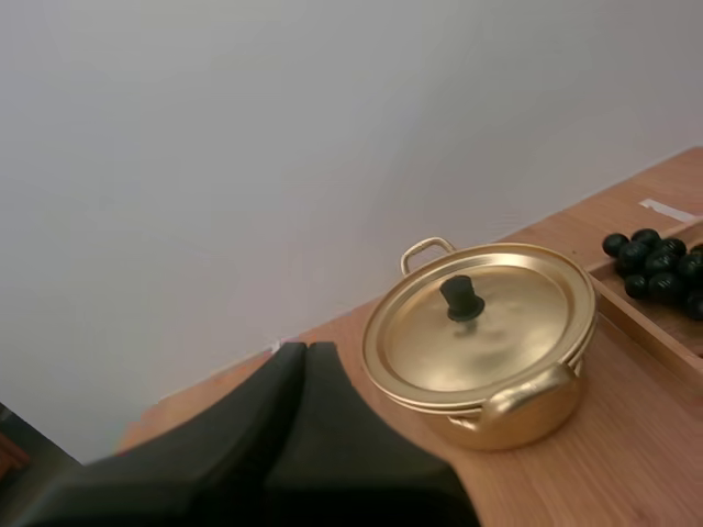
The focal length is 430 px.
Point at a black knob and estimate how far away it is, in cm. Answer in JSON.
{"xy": [467, 306], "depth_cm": 29.8}
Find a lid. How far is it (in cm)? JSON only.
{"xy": [453, 339], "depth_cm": 29.5}
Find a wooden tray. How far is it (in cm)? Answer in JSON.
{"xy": [660, 328], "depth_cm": 28.6}
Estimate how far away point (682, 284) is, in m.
0.287
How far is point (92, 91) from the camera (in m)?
0.396
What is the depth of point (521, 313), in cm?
28.7
